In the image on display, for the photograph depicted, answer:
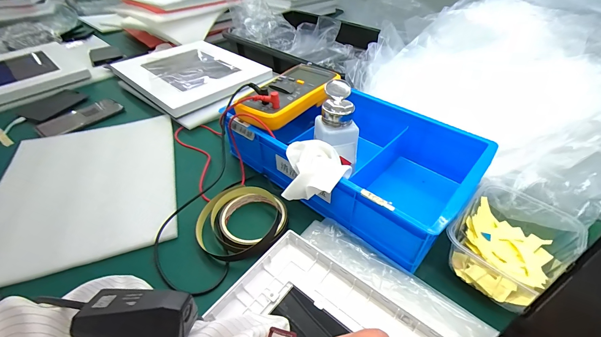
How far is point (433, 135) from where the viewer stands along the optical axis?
424 millimetres

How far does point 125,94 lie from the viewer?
25.84 inches

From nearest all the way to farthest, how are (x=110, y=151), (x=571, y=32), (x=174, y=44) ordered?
1. (x=110, y=151)
2. (x=571, y=32)
3. (x=174, y=44)

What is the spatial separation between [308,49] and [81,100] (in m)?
0.535

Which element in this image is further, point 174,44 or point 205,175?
point 174,44

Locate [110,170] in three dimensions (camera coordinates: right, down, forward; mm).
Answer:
(-282, 3, 424)

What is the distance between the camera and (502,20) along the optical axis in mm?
552

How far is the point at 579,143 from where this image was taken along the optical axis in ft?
1.321

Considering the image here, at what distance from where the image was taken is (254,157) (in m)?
0.444

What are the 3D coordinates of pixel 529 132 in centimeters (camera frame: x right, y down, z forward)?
(34.9, -5.5, 43.7)

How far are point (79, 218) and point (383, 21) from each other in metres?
1.100

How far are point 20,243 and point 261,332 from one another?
35.0cm

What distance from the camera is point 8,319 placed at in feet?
0.590

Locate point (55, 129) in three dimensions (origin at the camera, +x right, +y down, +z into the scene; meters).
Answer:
(-0.501, -0.080, 0.587)

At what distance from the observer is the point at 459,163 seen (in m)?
0.408

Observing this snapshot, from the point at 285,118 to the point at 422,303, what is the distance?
0.920 ft

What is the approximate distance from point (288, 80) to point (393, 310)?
0.351 metres

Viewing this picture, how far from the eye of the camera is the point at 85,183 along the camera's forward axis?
0.412 metres

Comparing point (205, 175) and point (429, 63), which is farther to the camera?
point (429, 63)

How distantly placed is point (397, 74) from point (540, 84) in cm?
23.6

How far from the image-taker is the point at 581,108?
0.413m

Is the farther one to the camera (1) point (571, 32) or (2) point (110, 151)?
(1) point (571, 32)

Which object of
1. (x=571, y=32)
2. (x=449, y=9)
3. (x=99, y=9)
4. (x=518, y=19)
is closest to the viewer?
(x=571, y=32)
